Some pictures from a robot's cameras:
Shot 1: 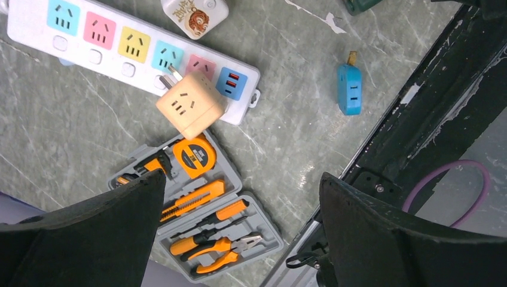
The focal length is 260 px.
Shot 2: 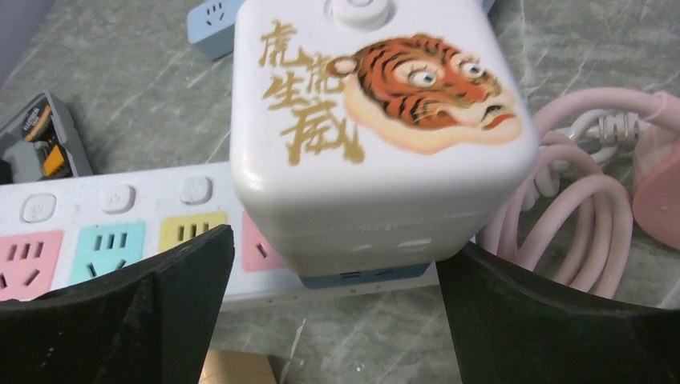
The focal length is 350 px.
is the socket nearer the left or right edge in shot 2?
left
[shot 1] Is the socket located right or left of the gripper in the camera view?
left
